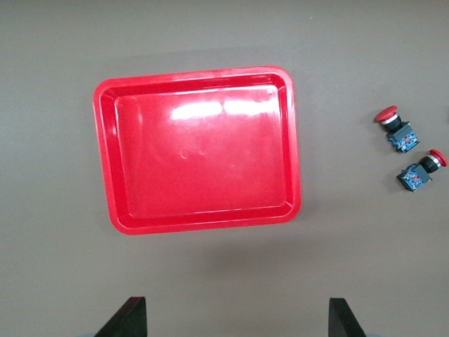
Question: Along the approach axis only, how far from the fingertips to the red tray at pixel (199, 145)? Give it in millimeters.
Answer: ~391 mm

Question: Identify whether the red tray at pixel (199, 145) is left or right of the gripper in the image.
Answer: left

Question: Estimate the vertical offset, in the tool frame, from the end-effector axis to the red tray at pixel (199, 145). Give it in millimeters.
Answer: up: 101 mm

